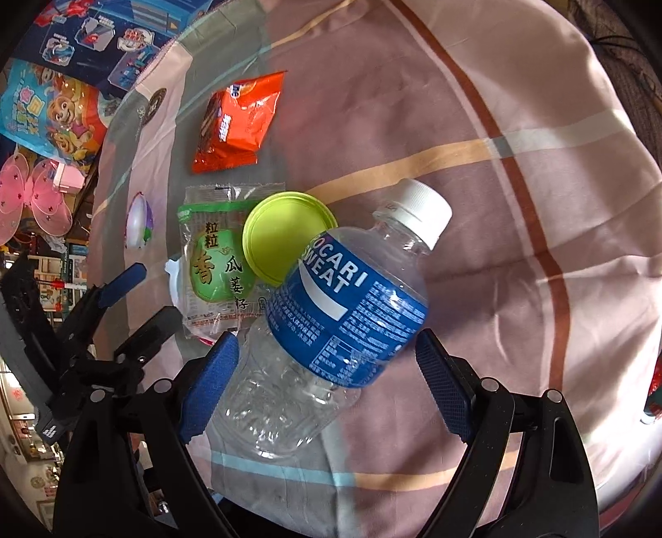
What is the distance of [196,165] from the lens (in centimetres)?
19.5

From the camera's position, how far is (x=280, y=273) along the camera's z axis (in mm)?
147

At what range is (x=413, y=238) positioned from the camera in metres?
0.103

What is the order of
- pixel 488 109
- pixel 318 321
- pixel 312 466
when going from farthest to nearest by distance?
1. pixel 312 466
2. pixel 488 109
3. pixel 318 321

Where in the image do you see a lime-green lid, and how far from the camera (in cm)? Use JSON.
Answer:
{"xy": [286, 236], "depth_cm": 14.7}

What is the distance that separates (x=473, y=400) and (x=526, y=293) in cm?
6.4

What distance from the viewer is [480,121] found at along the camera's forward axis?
0.387 feet

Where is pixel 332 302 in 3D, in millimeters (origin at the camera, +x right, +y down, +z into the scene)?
(2, 13, 90)

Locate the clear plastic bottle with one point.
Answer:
[331,314]

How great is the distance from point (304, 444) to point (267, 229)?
6.16 inches

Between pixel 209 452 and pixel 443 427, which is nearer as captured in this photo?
pixel 443 427

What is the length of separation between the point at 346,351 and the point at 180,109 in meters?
0.364

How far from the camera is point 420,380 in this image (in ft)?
0.415

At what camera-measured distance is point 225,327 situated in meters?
0.159

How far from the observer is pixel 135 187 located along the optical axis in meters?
0.287

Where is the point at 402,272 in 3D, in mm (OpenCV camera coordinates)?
(30, 2, 99)

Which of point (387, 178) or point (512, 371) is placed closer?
point (512, 371)

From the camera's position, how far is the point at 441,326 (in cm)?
11.8

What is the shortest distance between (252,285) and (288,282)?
0.177 feet
